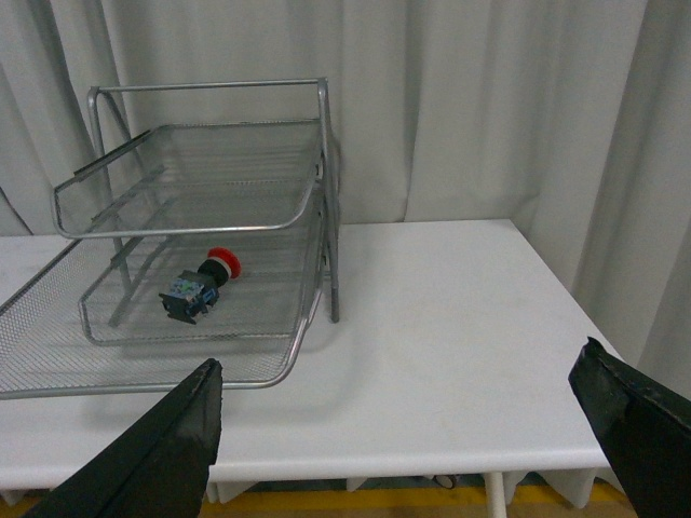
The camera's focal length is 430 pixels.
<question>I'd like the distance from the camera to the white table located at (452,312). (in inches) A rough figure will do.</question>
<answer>21 in.</answer>
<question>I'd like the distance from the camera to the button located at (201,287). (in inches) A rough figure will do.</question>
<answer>20 in.</answer>
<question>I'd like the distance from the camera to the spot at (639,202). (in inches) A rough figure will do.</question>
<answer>27 in.</answer>
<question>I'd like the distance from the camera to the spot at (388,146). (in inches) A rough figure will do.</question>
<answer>27 in.</answer>
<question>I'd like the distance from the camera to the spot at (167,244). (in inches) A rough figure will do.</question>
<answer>28 in.</answer>
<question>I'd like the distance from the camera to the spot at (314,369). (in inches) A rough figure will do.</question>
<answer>18 in.</answer>
